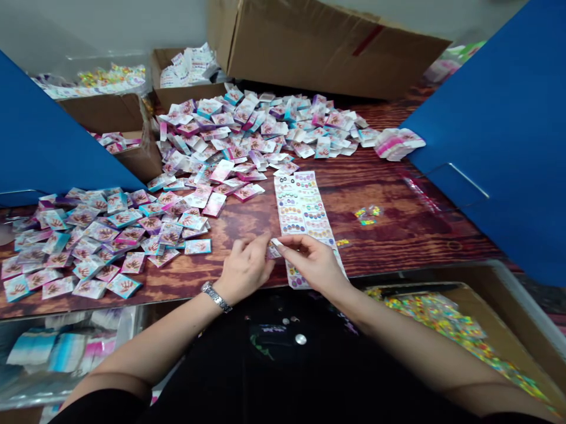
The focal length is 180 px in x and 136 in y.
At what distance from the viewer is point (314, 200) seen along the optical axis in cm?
51.1

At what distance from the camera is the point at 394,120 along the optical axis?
79.9cm

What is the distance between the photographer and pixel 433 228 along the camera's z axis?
22.79 inches

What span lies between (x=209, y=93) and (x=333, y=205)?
2.192 feet

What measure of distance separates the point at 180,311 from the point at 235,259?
0.128m

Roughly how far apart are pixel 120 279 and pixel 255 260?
0.323 meters

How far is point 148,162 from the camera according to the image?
1.268 ft

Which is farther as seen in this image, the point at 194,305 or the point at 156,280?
the point at 156,280

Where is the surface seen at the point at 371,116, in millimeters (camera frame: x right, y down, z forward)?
(326, -484, 798)

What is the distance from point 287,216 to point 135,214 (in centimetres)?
36.7

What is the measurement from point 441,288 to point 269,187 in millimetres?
593

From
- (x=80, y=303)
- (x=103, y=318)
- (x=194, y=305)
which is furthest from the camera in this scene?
(x=103, y=318)

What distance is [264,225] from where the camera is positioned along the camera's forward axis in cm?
47.4

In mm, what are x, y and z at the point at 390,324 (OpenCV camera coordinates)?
(135, 195, 280)

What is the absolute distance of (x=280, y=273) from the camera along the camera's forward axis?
0.432m

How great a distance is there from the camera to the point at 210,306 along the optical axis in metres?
0.250

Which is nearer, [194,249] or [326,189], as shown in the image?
[194,249]

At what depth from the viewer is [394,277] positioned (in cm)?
87.0

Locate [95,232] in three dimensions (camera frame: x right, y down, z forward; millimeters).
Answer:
(-396, 58, 312)

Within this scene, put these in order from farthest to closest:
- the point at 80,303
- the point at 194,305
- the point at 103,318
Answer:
the point at 103,318
the point at 80,303
the point at 194,305

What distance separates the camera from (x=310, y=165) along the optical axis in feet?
2.036

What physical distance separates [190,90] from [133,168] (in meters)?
0.461

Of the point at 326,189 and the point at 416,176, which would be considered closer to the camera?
the point at 326,189
